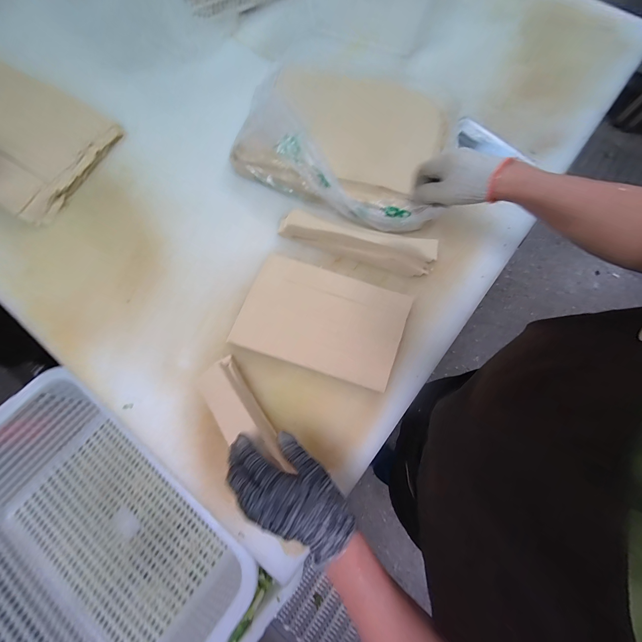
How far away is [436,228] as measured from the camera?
0.59 metres

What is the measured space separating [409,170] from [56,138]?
0.79 m

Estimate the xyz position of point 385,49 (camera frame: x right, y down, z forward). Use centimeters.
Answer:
(17.9, -75.7, 78.4)

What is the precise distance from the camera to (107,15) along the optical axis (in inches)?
26.68

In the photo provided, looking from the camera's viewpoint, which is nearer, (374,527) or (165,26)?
(165,26)

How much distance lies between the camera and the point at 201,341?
50.7 centimetres

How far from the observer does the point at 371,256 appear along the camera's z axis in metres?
0.54

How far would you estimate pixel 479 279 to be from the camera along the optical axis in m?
0.55

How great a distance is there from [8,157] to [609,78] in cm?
145.8

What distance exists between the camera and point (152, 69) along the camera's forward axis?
725mm

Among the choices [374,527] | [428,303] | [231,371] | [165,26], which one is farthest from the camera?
[374,527]

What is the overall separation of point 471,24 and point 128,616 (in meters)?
1.74

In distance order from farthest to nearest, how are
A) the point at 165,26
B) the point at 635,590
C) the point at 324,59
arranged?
the point at 324,59 > the point at 165,26 > the point at 635,590

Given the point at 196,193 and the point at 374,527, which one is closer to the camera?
the point at 196,193

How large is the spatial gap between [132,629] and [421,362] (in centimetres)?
80.4

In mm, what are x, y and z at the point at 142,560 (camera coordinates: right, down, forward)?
(-385, 519, 608)

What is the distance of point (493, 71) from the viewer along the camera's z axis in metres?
0.78

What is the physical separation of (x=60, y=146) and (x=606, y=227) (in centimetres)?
94.9

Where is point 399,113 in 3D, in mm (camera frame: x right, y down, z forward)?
(182, -479, 649)

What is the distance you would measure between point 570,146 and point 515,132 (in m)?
0.14

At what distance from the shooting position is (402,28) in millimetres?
736

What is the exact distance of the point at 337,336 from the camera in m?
0.48

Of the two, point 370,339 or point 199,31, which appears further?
point 199,31
